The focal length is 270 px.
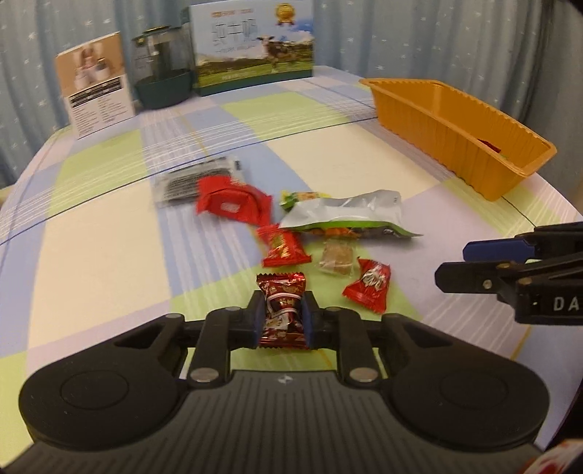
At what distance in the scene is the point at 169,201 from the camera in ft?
0.806

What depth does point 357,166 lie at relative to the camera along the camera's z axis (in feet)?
0.953

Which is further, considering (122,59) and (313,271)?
(122,59)

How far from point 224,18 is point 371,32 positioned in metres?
0.525

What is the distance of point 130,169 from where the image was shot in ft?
0.973

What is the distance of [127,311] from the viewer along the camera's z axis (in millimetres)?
166

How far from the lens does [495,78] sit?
71.8cm

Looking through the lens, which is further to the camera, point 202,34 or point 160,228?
point 202,34

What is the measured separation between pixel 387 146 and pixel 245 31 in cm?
38.0

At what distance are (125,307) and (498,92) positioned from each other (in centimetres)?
130.8

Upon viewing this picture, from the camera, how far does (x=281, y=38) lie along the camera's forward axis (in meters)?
0.480

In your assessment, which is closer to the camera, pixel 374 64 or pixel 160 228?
pixel 160 228

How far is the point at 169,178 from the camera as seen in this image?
24.7 centimetres

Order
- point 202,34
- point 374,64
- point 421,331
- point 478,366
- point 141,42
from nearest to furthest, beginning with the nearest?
point 478,366 → point 421,331 → point 141,42 → point 202,34 → point 374,64

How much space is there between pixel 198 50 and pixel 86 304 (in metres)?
0.481

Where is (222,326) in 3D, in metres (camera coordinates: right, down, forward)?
(-0.021, 0.032, 0.086)

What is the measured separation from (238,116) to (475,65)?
3.343 feet

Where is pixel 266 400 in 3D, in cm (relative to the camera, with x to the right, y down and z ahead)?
(-0.4, 3.7, 5.2)

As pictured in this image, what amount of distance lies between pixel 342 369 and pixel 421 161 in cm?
31.1

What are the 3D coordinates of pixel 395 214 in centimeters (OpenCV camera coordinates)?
(9.8, -1.5, 22.8)

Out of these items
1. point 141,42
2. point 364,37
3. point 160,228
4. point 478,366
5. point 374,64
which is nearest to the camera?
point 478,366

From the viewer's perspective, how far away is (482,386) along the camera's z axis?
4.5 cm

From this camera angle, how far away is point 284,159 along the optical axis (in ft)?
0.984
